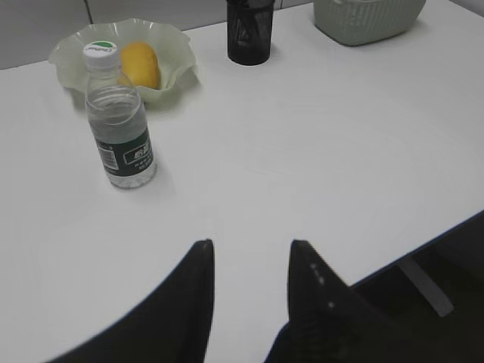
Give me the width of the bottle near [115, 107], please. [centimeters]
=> 5.6
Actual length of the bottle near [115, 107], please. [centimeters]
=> 17.0
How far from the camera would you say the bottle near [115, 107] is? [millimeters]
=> 370
